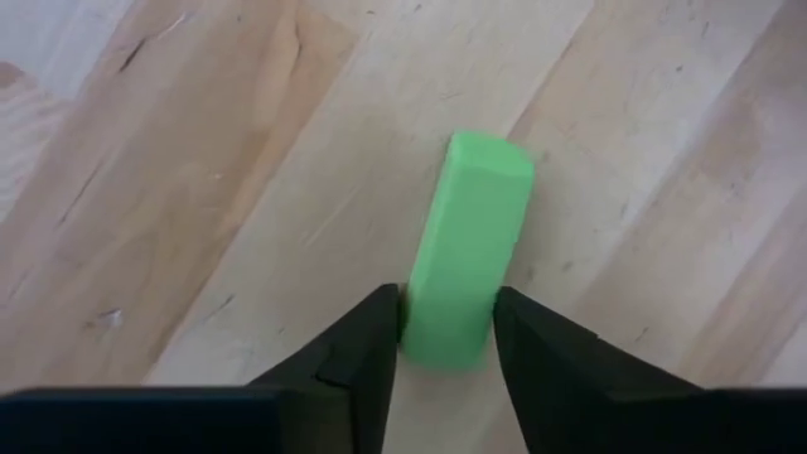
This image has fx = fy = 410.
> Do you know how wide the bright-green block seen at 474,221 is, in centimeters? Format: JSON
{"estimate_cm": 2.1}
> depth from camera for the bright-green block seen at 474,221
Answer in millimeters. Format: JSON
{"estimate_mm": 94}
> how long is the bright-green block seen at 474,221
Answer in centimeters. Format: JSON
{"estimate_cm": 5.8}
